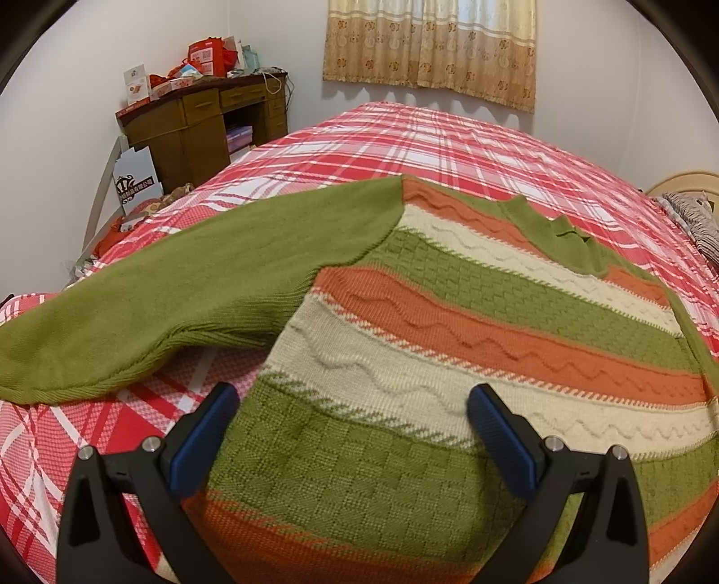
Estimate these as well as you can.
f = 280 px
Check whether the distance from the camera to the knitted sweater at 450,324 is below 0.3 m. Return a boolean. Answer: True
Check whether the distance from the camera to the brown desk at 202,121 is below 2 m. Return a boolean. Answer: True
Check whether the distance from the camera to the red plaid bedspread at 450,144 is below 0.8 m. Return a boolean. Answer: True
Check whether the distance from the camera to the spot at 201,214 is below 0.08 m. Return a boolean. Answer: False
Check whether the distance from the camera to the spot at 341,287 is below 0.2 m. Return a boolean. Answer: True
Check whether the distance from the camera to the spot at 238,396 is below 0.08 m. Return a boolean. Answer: False
